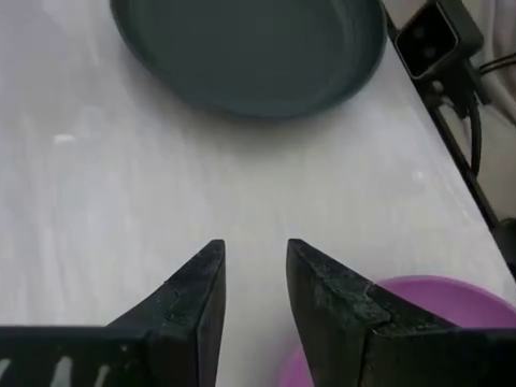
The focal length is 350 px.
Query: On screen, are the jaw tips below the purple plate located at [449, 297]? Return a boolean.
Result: False.
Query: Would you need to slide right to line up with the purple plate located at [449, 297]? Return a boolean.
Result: True
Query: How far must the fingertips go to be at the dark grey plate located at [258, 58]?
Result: Close to 19.0cm.
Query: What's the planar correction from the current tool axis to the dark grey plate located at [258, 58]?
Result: Move the gripper 1.4cm to the right and 6.4cm up.
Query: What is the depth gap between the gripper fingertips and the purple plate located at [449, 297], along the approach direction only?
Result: Looks like 8.7cm.
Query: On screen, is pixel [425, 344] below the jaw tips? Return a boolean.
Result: True.
